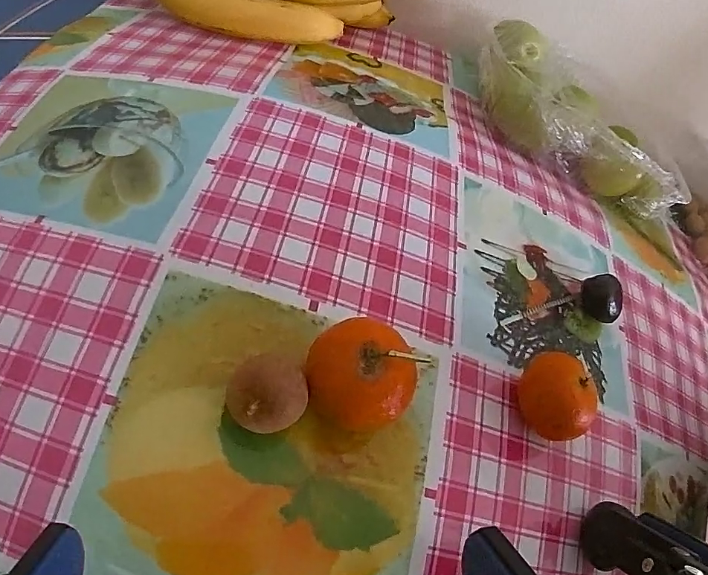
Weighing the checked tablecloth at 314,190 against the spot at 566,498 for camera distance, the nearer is the spot at 566,498.
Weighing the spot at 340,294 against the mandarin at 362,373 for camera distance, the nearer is the mandarin at 362,373.
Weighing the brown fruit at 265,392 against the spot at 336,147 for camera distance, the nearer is the brown fruit at 265,392.
